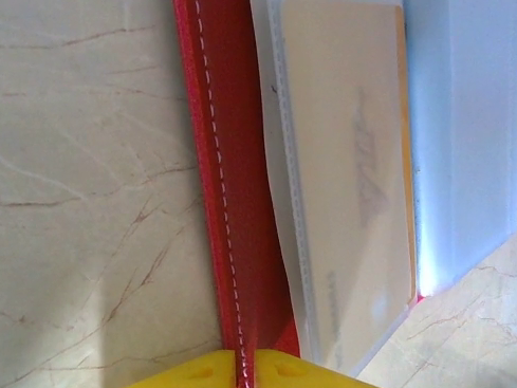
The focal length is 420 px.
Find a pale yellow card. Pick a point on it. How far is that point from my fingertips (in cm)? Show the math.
Where the fingertips would meet: at (245, 372), depth: about 9.3 cm
Pale yellow card: at (345, 47), depth: about 9.2 cm
Forward = object depth - fingertip depth = 9.2 - 9.3 = -0.1 cm
Right of the fingertips: about 2.2 cm
Down from the fingertips: about -7.2 cm
Distance = sqrt(forward^2 + right^2 + down^2) = sqrt((-0.1)^2 + 2.2^2 + (-7.2)^2) = 7.5 cm
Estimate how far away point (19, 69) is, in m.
0.062
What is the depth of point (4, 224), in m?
0.063
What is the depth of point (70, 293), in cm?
7.1
